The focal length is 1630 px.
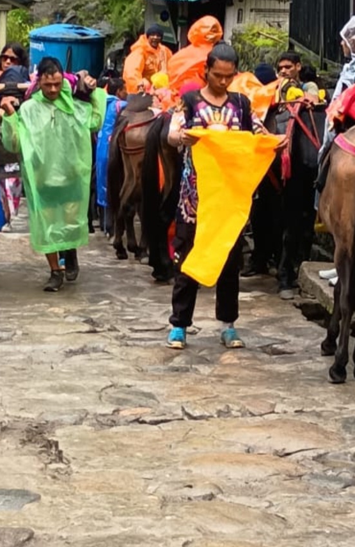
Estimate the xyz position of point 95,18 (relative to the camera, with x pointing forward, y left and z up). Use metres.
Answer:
(41.27, 2.08, 6.47)

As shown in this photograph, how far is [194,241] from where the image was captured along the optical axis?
9940 millimetres

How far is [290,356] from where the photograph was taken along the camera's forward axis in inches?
401

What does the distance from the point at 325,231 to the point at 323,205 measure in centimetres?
214

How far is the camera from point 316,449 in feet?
26.0

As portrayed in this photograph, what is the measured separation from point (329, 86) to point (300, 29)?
12.3ft

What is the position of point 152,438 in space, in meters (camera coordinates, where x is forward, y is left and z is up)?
(8.12, 0.12, -0.82)

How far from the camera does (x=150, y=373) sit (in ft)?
31.6

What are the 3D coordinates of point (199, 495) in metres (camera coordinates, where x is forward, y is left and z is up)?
(7.07, -0.10, -0.96)

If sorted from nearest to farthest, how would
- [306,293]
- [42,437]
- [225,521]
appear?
[225,521] → [42,437] → [306,293]

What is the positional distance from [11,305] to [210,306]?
4.74 feet

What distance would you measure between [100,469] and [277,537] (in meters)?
1.26

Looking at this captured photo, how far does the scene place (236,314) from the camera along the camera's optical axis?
33.5ft

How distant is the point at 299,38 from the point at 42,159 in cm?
764

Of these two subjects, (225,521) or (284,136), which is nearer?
(225,521)

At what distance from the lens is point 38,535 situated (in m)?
6.49

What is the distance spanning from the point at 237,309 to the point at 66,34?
22517mm

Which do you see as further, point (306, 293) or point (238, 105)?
point (306, 293)

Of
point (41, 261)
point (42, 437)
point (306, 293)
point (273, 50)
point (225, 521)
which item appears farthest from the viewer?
point (273, 50)

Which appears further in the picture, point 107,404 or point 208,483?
point 107,404

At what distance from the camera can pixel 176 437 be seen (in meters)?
8.15

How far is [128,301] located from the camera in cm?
1210

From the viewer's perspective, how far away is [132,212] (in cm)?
1424
